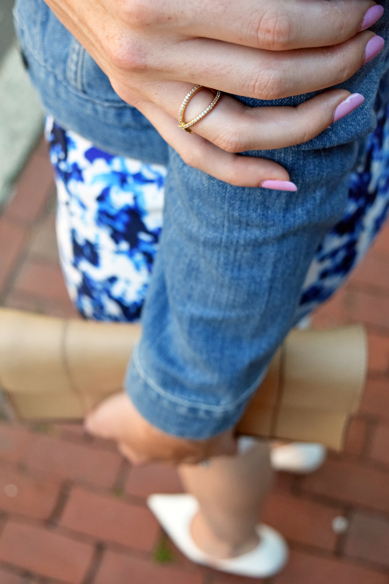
The depth of the white shoe located at (240, 565) is 1.432 m.
The distance from the rolled denim cuff located at (179, 407) to the red brick located at (110, 520) is 0.764 m.
In camera coordinates, the red brick located at (110, 520) has a depth of 1.535 m.
From the lens, the rolled denim cuff located at (179, 407) is about 0.845 m away.
Comparing pixel (301, 216) and pixel (107, 379), the smaller distance from the camera belongs to pixel (301, 216).
The scene depth at pixel (131, 143) is 0.839 m.
